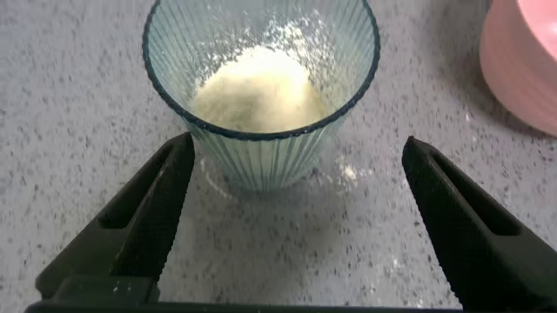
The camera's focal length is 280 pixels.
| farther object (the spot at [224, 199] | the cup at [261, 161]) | The spot at [224, 199] |
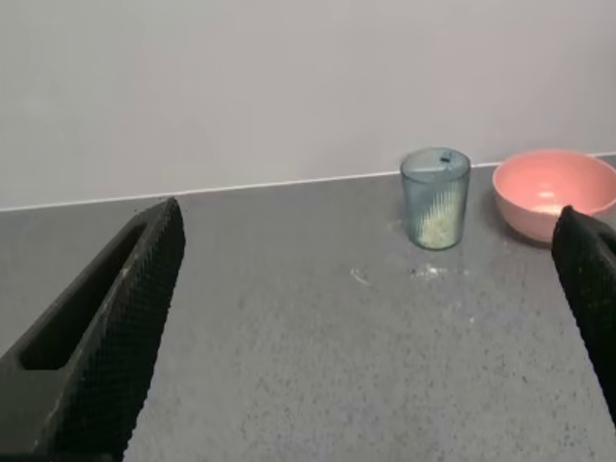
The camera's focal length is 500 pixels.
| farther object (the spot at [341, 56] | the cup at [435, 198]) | The spot at [341, 56] |
